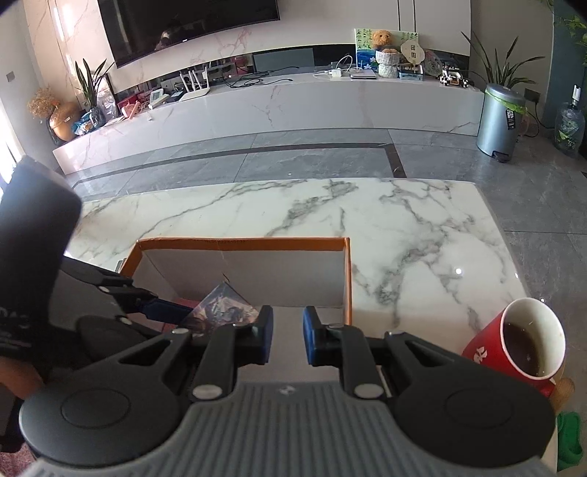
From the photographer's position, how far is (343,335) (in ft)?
0.286

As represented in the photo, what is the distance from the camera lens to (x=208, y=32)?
1.236m

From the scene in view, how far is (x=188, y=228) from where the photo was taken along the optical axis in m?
0.443

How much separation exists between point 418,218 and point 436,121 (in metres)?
1.371

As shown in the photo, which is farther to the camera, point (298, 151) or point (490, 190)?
point (298, 151)

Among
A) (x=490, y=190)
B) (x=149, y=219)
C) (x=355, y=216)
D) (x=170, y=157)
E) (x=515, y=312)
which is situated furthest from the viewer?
(x=170, y=157)

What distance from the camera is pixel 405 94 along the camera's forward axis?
1274 millimetres

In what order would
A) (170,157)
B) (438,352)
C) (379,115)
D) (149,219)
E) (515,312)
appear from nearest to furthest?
1. (438,352)
2. (515,312)
3. (149,219)
4. (379,115)
5. (170,157)

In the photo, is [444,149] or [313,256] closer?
[313,256]

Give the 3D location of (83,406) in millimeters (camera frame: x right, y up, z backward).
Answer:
(-46, -36, -41)

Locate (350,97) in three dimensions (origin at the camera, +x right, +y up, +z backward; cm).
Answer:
(34.5, 83.5, -135.1)

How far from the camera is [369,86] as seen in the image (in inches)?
50.42

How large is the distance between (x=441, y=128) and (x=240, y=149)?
1219 mm

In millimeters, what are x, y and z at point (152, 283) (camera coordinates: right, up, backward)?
(-149, -40, -273)

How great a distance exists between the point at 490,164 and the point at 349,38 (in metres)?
1.086

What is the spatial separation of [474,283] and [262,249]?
272 mm

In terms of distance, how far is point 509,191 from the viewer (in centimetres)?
98.8

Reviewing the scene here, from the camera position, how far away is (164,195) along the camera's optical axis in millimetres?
530

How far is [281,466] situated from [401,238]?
1.206ft

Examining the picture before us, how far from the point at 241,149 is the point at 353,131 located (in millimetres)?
652

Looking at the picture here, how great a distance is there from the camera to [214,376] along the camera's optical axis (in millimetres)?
60

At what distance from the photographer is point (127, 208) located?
0.524 metres

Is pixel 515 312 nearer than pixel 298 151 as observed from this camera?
Yes
